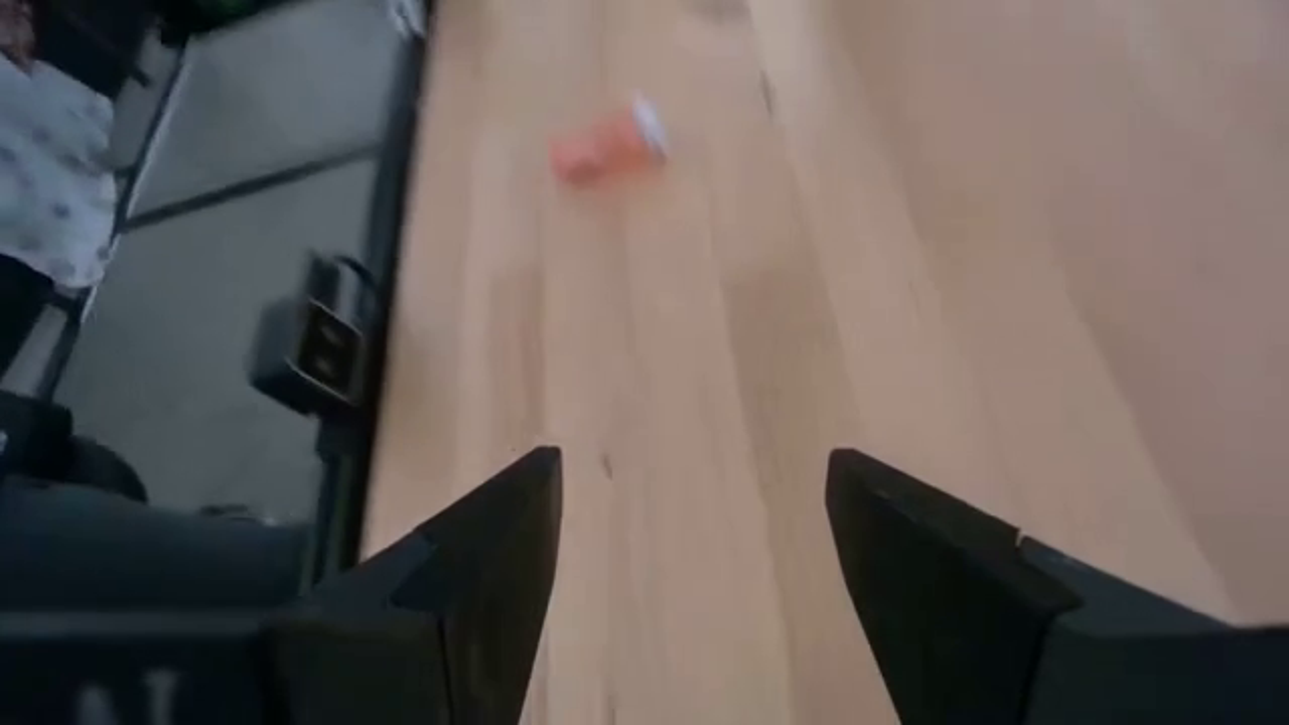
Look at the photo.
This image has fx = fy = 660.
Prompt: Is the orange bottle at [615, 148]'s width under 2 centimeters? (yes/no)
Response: no

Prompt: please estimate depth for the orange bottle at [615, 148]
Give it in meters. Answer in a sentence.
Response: The orange bottle at [615, 148] has a depth from the camera of 0.377 meters.

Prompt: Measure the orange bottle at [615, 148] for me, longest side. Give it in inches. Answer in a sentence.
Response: Taking its longest dimension, the orange bottle at [615, 148] measures about 2.6 inches.

